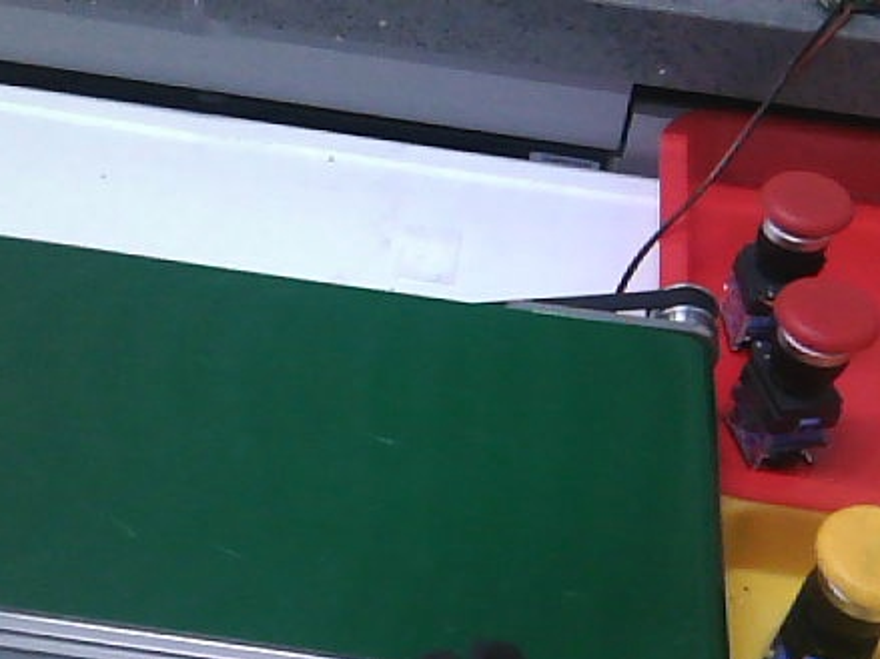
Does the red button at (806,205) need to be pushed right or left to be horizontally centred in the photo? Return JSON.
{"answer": "left"}
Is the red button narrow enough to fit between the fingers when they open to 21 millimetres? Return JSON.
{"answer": false}
